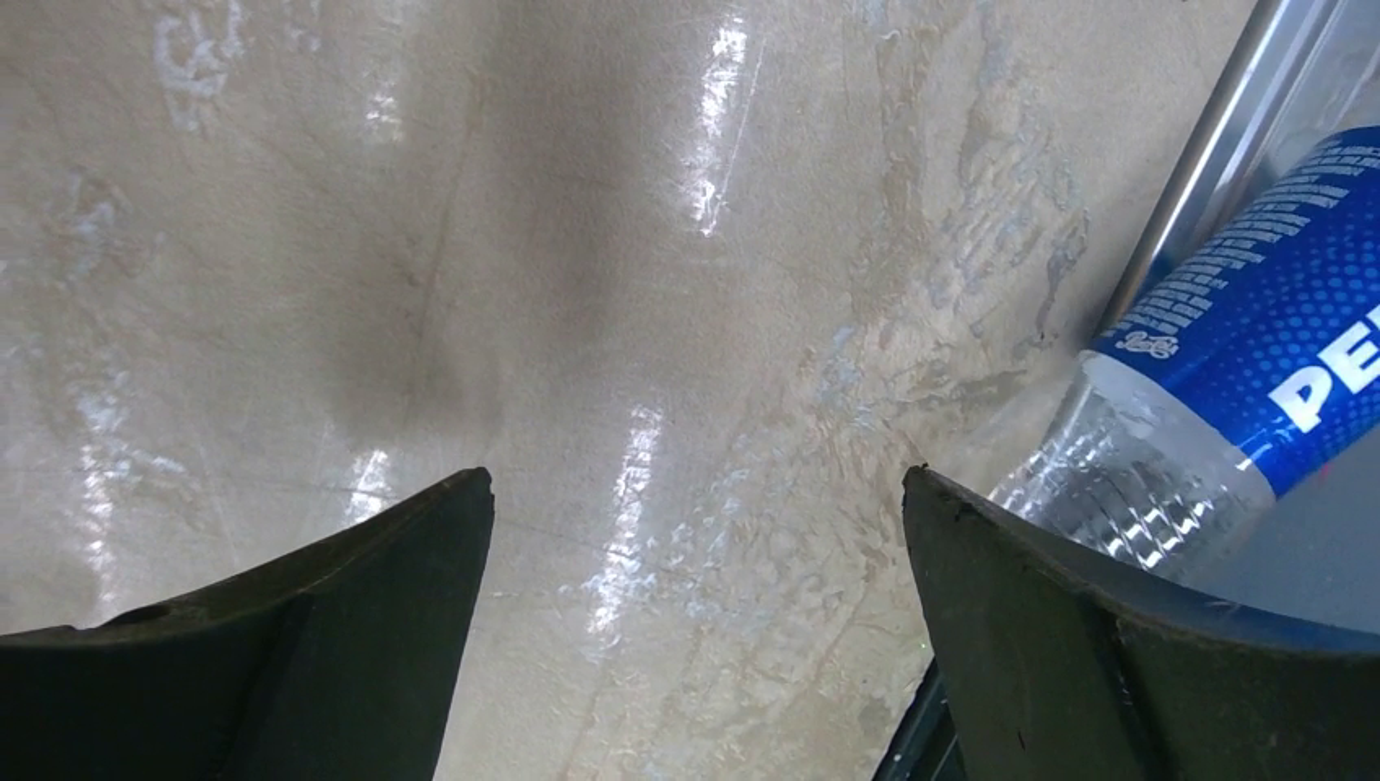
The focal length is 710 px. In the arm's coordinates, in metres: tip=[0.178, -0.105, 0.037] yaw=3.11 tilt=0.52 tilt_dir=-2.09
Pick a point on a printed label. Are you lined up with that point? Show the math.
Printed label: at (1252, 332)
Going straight down, the gripper lands at: (659, 457)
Offset right in the image ≈ 0.130 m
Offset up in the image ≈ 0.035 m
Image right, in the arm's axes = (cos(yaw), sin(yaw)) = (cos(3.11), sin(3.11)) = (-1.000, 0.032)
Image up, in the arm's axes = (-sin(yaw), cos(yaw)) = (-0.032, -1.000)
Move = offset right * image right + offset up * image up = 0.130 * (-1.000, 0.032) + 0.035 * (-0.032, -1.000) = (-0.131, -0.031) m
Target = tip + move = (0.178, -0.105) + (-0.131, -0.031) = (0.047, -0.136) m
Distance to move = sqrt((-0.131)^2 + (-0.031)^2) = 0.135 m
Lined up (within 0.02 m)? 0.135 >= 0.02, so no
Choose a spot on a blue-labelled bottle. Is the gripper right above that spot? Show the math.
Blue-labelled bottle: at (1224, 394)
Going straight down, the gripper lands at: (659, 457)
Offset right in the image ≈ 0.123 m
Offset up in the image ≈ 0.022 m
Image right, in the arm's axes = (cos(yaw), sin(yaw)) = (cos(3.11), sin(3.11)) = (-1.000, 0.032)
Image up, in the arm's axes = (-sin(yaw), cos(yaw)) = (-0.032, -1.000)
Move = offset right * image right + offset up * image up = 0.123 * (-1.000, 0.032) + 0.022 * (-0.032, -1.000) = (-0.124, -0.018) m
Target = tip + move = (0.178, -0.105) + (-0.124, -0.018) = (0.054, -0.123) m
Distance to move = sqrt((-0.124)^2 + (-0.018)^2) = 0.125 m
Lined up (within 0.02 m)? 0.125 >= 0.02, so no
